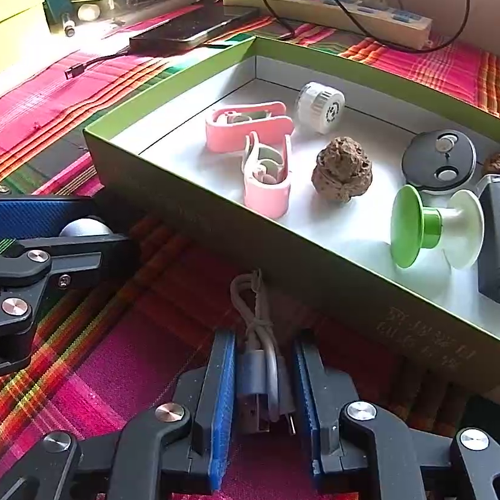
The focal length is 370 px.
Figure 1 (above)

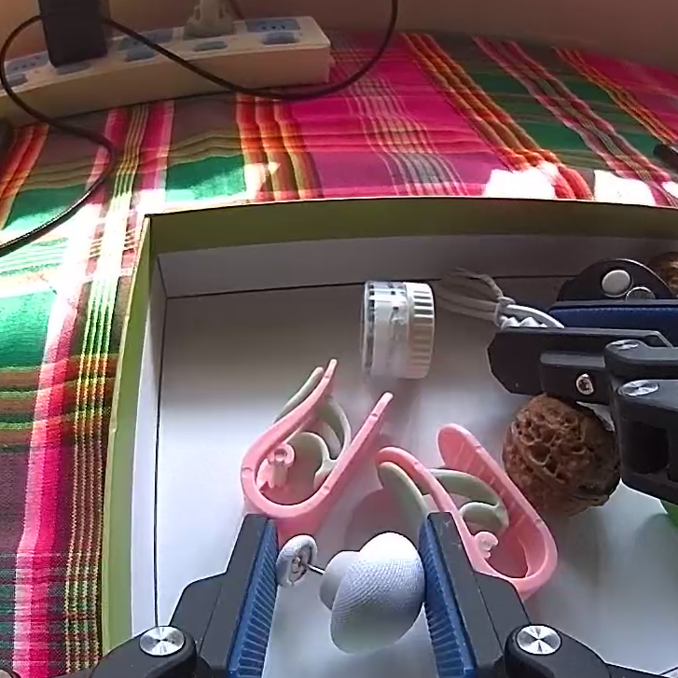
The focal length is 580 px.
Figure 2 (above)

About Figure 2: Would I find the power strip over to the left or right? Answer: left
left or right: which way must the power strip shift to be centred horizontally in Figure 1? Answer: left
